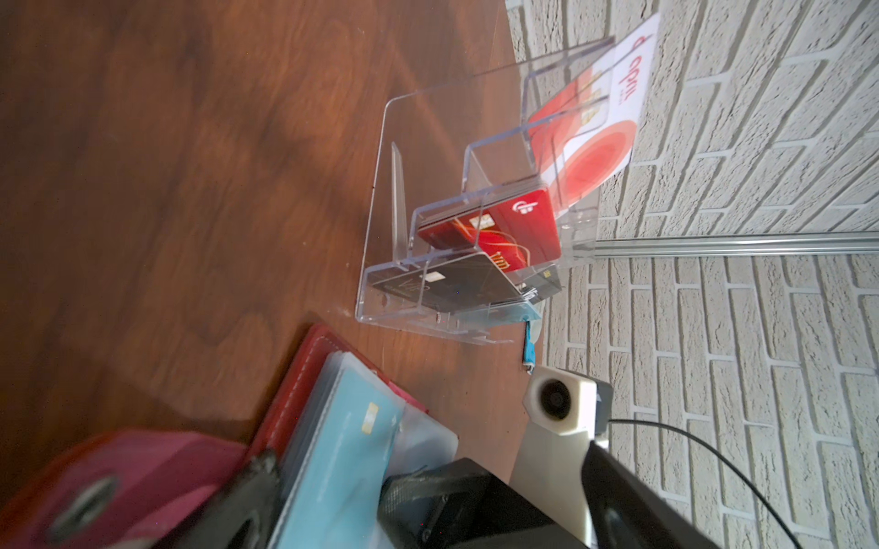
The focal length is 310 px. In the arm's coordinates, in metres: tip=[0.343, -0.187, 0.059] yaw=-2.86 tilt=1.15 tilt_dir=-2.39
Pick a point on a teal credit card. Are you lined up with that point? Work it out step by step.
Teal credit card: pixel (342, 451)
Spot straight below the gripper: (336, 436)
Gap right in the image: about 0.003 m
Gap up in the image: about -0.007 m
Image right, in the arm's axes = (cos(yaw), sin(yaw)) = (cos(-2.86), sin(-2.86)) = (-0.961, -0.278)
Image up, in the arm's axes = (-sin(yaw), cos(yaw)) = (0.278, -0.961)
Move = gap right * image right + gap up * image up = 0.003 * (-0.961, -0.278) + (-0.007) * (0.278, -0.961) = (-0.005, 0.006) m
Goal = tip + move = (0.343, -0.187) + (-0.005, 0.006) = (0.338, -0.181) m
Distance to move = sqrt((-0.005)^2 + 0.006^2) = 0.008 m
Lined up (within 0.02 m)? 0.008 < 0.02, so yes
